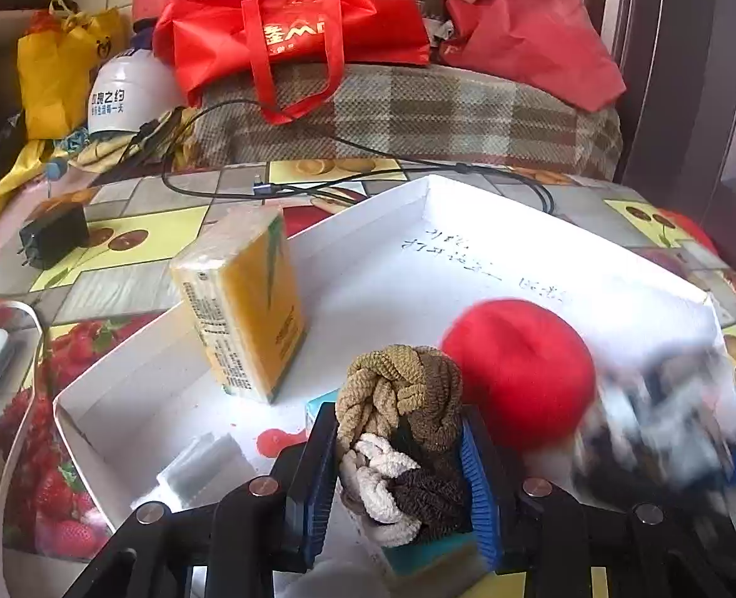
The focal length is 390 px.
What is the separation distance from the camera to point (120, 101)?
0.488 meters

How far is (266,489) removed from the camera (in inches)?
2.91

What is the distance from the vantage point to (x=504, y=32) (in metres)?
0.463

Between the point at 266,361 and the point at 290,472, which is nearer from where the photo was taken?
the point at 290,472

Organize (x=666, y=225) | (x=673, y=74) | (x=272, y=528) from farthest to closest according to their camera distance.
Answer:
(x=673, y=74) → (x=666, y=225) → (x=272, y=528)

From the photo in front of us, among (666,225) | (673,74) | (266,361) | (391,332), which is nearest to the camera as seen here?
(266,361)

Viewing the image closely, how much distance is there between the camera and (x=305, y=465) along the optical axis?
8.3 cm

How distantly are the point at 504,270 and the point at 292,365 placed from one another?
0.165 meters

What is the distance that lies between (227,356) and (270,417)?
33mm

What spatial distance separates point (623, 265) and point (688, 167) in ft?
2.171

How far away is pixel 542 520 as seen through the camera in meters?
0.060

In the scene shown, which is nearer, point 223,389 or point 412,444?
point 412,444

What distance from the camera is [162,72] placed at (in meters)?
0.501

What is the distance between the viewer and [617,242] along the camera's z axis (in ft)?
1.115

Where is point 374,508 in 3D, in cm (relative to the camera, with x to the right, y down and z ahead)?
(0.1, 4.8, 7.9)

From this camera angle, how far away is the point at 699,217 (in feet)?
1.864

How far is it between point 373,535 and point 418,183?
255mm

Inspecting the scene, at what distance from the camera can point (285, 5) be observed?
16.22 inches

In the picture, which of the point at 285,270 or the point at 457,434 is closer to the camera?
the point at 457,434

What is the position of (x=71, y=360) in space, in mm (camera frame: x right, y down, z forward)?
(-176, 32, 176)

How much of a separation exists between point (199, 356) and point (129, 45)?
691 millimetres

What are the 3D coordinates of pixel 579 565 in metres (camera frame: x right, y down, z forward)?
(0.036, 0.046, 0.047)

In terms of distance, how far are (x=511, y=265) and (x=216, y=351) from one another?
211 millimetres
